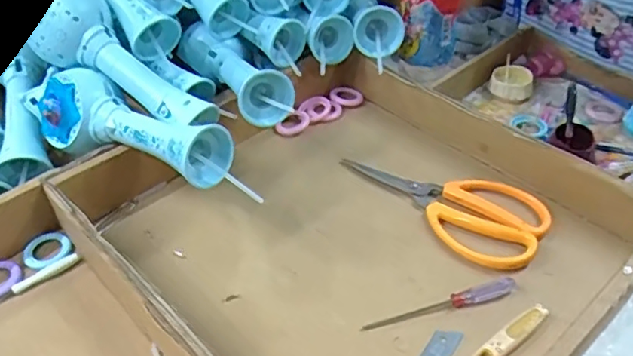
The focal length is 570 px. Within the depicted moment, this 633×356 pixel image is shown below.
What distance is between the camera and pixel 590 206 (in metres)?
0.484

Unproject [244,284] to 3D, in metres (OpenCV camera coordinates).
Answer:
(-0.056, 0.083, 0.443)

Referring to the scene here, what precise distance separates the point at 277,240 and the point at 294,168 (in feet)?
0.309

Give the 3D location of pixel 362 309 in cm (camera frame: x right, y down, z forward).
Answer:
(3.5, 9.9, 42.8)

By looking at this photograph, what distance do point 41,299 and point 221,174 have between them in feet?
0.554

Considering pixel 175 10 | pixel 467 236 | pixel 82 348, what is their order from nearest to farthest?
pixel 82 348 < pixel 467 236 < pixel 175 10

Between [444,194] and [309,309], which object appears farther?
[444,194]

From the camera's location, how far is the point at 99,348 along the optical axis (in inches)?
15.92

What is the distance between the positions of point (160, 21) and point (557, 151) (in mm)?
378

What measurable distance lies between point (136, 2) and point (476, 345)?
42.0 centimetres

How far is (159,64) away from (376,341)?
0.327m

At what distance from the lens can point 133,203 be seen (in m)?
0.521

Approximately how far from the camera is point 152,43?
0.534m

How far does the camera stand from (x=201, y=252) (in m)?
0.470

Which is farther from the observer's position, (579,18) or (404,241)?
(579,18)

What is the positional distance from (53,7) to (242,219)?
248 millimetres

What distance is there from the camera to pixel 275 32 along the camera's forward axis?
0.572m

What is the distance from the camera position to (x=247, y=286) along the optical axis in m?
0.442

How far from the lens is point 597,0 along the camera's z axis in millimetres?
571

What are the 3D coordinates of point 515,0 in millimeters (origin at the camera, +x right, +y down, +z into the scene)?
(230, -205, 655)

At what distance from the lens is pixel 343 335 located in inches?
16.19

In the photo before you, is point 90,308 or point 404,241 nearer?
point 90,308

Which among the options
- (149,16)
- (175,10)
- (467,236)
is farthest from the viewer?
(175,10)
